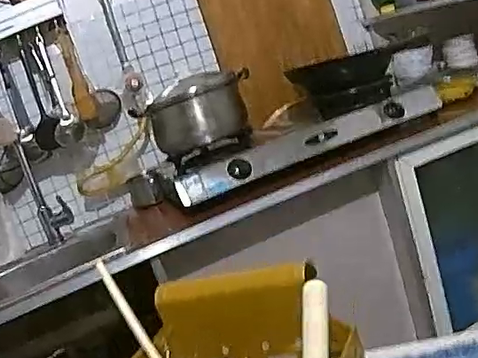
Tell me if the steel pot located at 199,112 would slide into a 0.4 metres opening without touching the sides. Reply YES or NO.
YES.
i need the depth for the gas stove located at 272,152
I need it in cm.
122.3
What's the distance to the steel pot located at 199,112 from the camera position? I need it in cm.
125.4
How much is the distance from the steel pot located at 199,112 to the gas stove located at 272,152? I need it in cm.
20.9
